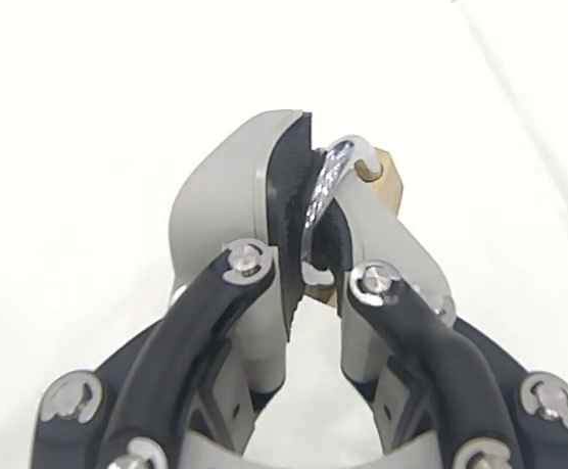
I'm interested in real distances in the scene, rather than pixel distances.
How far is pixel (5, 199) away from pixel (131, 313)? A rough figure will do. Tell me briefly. ~6 centimeters
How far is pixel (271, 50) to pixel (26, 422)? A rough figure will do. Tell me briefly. approx 16 centimeters
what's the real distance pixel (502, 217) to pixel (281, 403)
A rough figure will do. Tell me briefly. Straight line: 11 centimeters.
